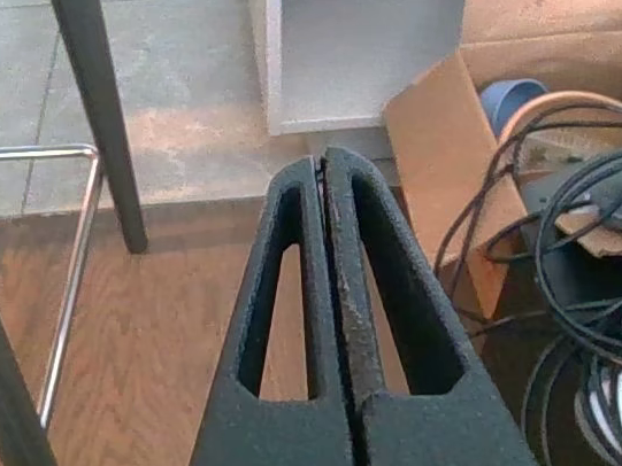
**I want to know how far the surface at <147, 123> is from the surface at <243, 185>. Measure in millimeters. Leave out the unit.**
213

**Camera distance of the surface at <75, 220>? Measure in millimeters. Leave out the unit.**
1002

**Tell me the distance between the camera and the surface at <81, 191>. Measure in millimeters. Leave out the unit.**
1040

